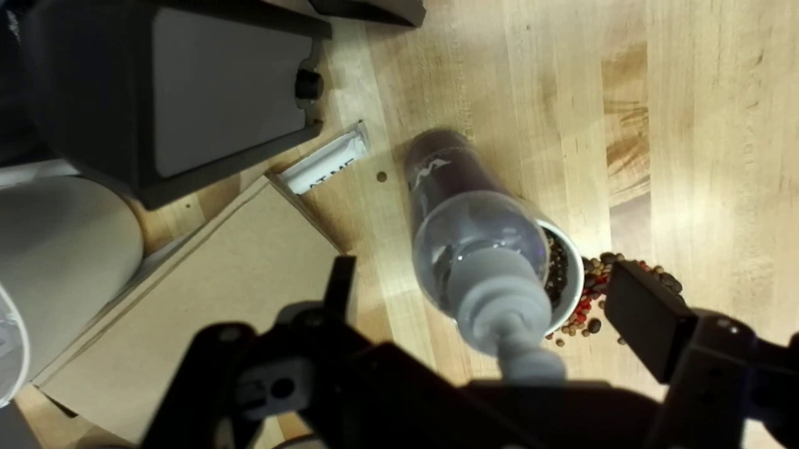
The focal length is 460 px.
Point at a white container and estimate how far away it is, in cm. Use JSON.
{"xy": [62, 250], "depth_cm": 23.2}
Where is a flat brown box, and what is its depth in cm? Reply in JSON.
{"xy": [205, 306], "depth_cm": 29.6}
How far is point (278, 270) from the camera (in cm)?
28.7
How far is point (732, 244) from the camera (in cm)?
30.7
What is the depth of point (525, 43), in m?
0.270
